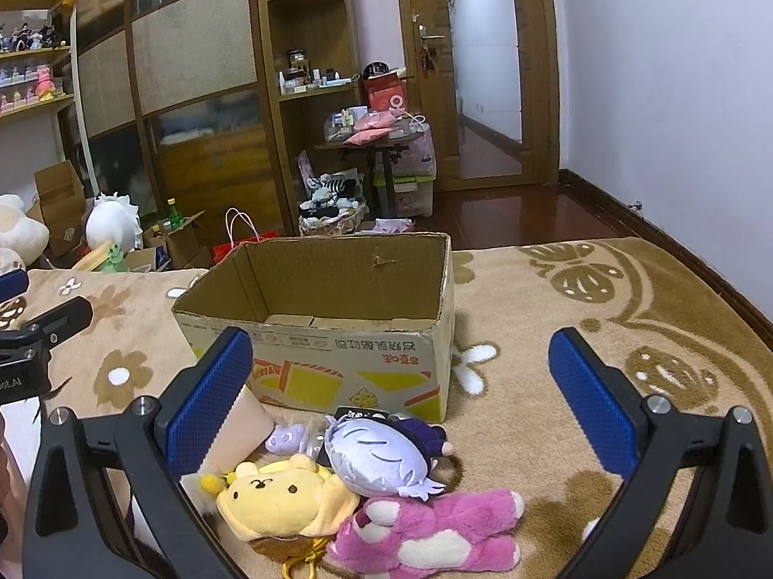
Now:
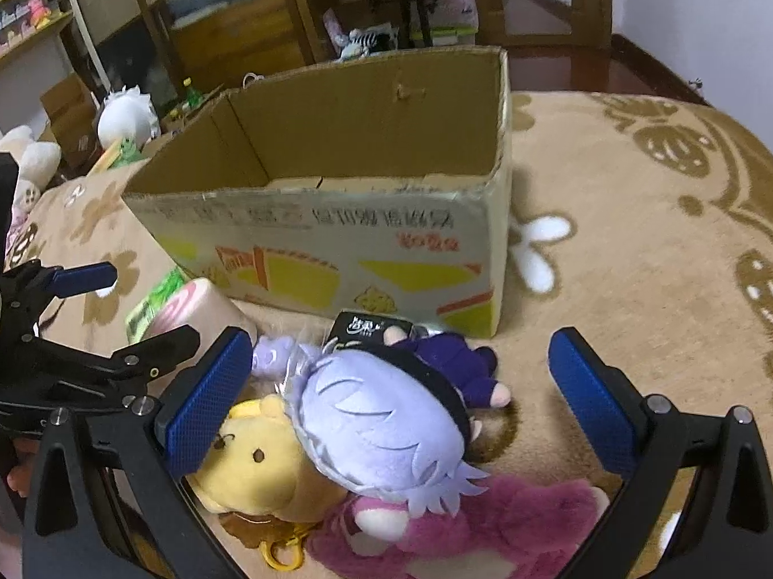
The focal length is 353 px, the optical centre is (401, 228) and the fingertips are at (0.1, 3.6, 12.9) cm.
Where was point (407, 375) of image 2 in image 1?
[392, 428]
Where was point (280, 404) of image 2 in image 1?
[306, 457]
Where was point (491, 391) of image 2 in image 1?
[442, 444]
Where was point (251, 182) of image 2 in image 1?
[256, 314]
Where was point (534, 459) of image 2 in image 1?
[475, 488]
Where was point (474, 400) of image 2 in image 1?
[431, 452]
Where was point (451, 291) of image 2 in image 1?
[413, 390]
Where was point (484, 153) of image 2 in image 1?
[431, 306]
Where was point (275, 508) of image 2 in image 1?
[302, 526]
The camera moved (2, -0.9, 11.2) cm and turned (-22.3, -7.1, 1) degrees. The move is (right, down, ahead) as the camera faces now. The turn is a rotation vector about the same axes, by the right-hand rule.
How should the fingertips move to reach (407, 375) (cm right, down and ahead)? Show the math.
Same point in image 1: (392, 428)
Lens distortion: too large to triangulate
Estimated depth: about 11.6 cm
Right of the camera: about 0.2 cm
Down from the camera: about 5.2 cm
From the fingertips = (right, down, depth) - fingertips = (0.2, 5.2, 11.6) - (0.1, 3.6, 12.9) = (0.1, 1.6, -1.3) cm
Between the fingers? maybe
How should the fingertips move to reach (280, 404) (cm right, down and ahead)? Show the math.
Same point in image 1: (306, 457)
Lens distortion: too large to triangulate
Estimated depth: about 14.2 cm
Right of the camera: about -5.6 cm
Down from the camera: about 8.2 cm
From the fingertips = (right, down, depth) - fingertips = (-5.6, 8.2, 14.2) - (0.1, 3.6, 12.9) = (-5.7, 4.6, 1.3) cm
Between the fingers? no
